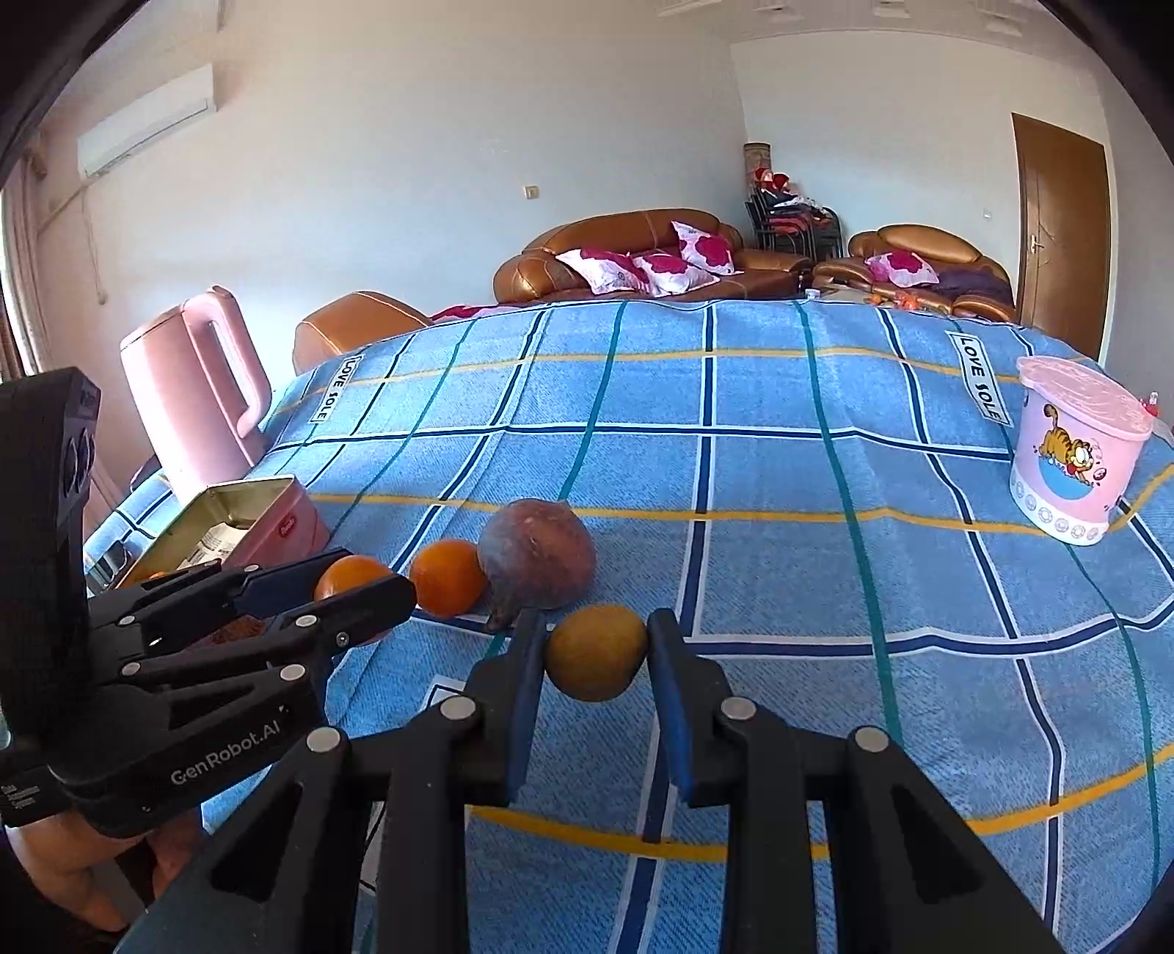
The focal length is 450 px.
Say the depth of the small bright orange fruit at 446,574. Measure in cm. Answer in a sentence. In camera coordinates, the small bright orange fruit at 446,574 has a depth of 18.6 centimeters.
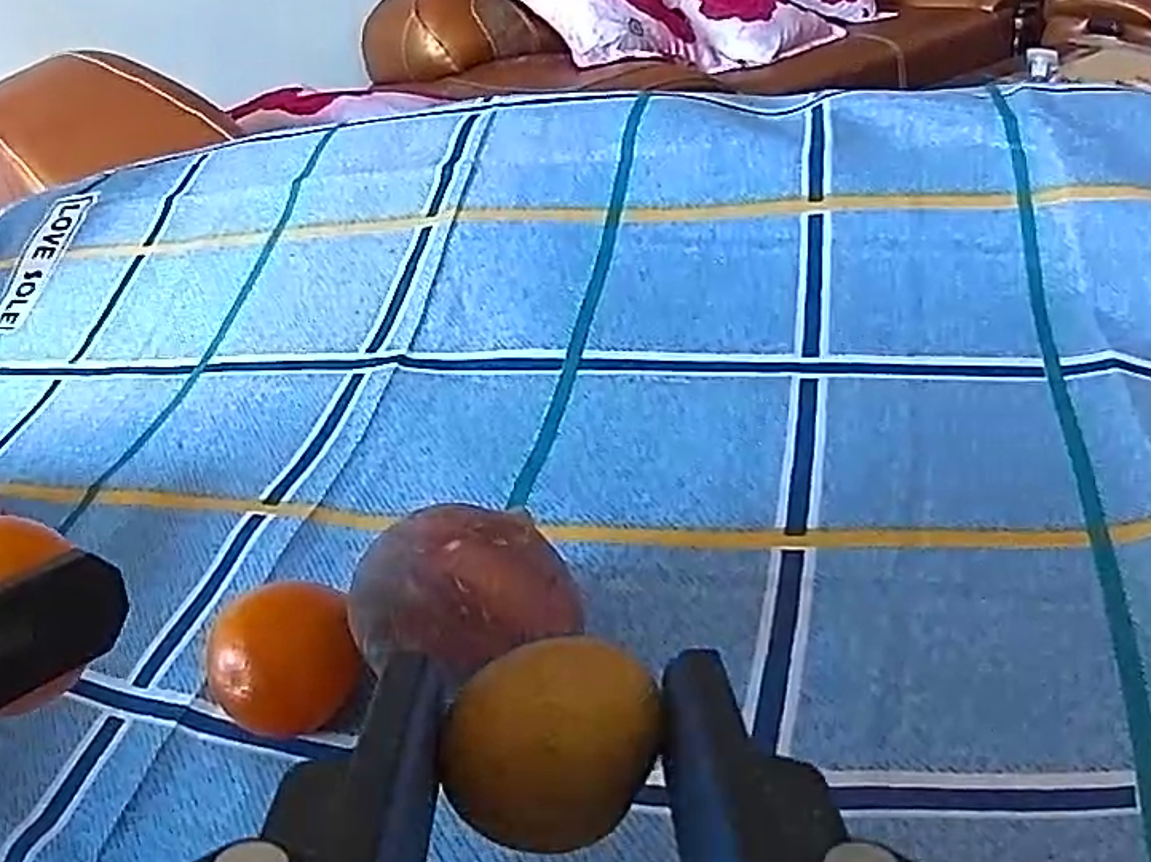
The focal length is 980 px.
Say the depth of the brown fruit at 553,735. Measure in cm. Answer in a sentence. In camera coordinates, the brown fruit at 553,735 has a depth of 10.8 centimeters.
